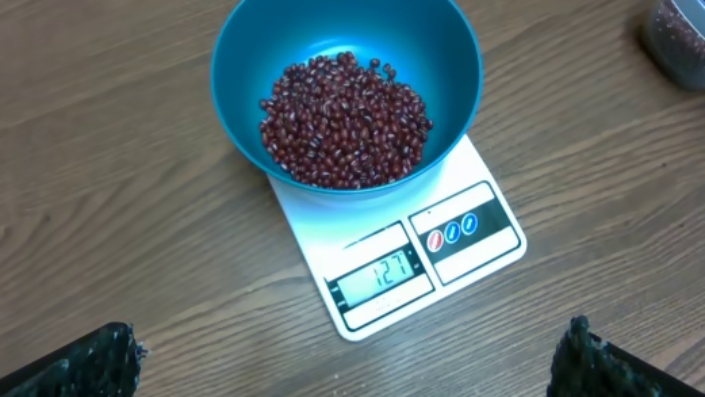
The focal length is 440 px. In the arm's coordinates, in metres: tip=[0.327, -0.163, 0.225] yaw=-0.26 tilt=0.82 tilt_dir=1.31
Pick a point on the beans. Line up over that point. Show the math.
Beans: pixel (349, 119)
Where the gripper would land: (348, 355)
Error right in the image ≈ -0.001 m
Error up in the image ≈ 0.156 m
Image right, in the arm's axes = (cos(yaw), sin(yaw)) = (cos(-0.26), sin(-0.26)) = (0.966, -0.257)
Image up, in the arm's axes = (-sin(yaw), cos(yaw)) = (0.257, 0.966)
Move = error right × image right + error up × image up = -0.001 × (0.966, -0.257) + 0.156 × (0.257, 0.966) = (0.039, 0.151) m
New position = tip + move = (0.327, -0.163) + (0.039, 0.151) = (0.366, -0.012) m
Length of the move = √(0.039² + 0.151²) = 0.156 m
Already lined up (within 0.02 m)? 0.156 ≥ 0.02, so no
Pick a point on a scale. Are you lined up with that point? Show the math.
Scale: pixel (313, 233)
Where the gripper would land: (348, 355)
Error right in the image ≈ -0.026 m
Error up in the image ≈ 0.083 m
Image right, in the arm's axes = (cos(yaw), sin(yaw)) = (cos(-0.26), sin(-0.26)) = (0.966, -0.257)
Image up, in the arm's axes = (-sin(yaw), cos(yaw)) = (0.257, 0.966)
Move = error right × image right + error up × image up = -0.026 × (0.966, -0.257) + 0.083 × (0.257, 0.966) = (-0.004, 0.087) m
New position = tip + move = (0.327, -0.163) + (-0.004, 0.087) = (0.323, -0.076) m
Length of the move = √((-0.004)² + 0.087²) = 0.087 m
Lined up (within 0.02 m)? 0.087 ≥ 0.02, so no
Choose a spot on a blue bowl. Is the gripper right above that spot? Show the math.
Blue bowl: pixel (324, 10)
Where the gripper would land: (348, 355)
Error right in the image ≈ -0.020 m
Error up in the image ≈ 0.240 m
Image right, in the arm's axes = (cos(yaw), sin(yaw)) = (cos(-0.26), sin(-0.26)) = (0.966, -0.257)
Image up, in the arm's axes = (-sin(yaw), cos(yaw)) = (0.257, 0.966)
Move = error right × image right + error up × image up = -0.020 × (0.966, -0.257) + 0.240 × (0.257, 0.966) = (0.042, 0.237) m
New position = tip + move = (0.327, -0.163) + (0.042, 0.237) = (0.369, 0.074) m
Length of the move = √(0.042² + 0.237²) = 0.241 m
Lined up (within 0.02 m)? 0.241 ≥ 0.02, so no
